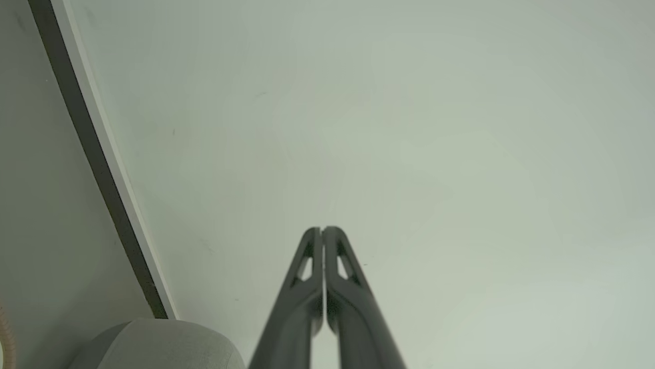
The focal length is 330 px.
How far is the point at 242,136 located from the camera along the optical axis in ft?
2.114

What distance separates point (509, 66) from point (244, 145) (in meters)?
0.500

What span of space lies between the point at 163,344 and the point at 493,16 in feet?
2.696

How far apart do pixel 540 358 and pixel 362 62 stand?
1048 mm

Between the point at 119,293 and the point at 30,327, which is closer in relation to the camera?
the point at 30,327

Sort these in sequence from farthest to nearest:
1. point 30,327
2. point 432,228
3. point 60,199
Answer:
point 432,228, point 60,199, point 30,327

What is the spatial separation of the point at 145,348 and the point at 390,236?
1.826 feet

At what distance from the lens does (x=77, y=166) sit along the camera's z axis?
2.086 ft

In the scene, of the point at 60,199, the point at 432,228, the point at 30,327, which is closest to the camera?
the point at 30,327

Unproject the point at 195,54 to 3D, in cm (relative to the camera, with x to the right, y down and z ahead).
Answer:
(-22.8, -22.5, 57.4)

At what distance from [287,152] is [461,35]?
365 millimetres

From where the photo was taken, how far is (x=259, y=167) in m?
0.677

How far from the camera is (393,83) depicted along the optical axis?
60.1 centimetres

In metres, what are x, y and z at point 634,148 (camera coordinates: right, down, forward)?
(0.607, -0.071, 0.650)

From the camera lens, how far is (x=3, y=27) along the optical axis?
48.2 cm

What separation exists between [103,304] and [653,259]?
131.5 centimetres

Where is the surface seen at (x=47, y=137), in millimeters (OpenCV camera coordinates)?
(-502, -86, 564)

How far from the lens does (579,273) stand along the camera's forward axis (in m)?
0.808

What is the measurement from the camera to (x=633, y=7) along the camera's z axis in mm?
536

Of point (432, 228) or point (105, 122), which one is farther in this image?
point (432, 228)

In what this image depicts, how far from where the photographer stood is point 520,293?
846mm

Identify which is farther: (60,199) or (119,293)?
(119,293)

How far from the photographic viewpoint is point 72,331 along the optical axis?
602 millimetres
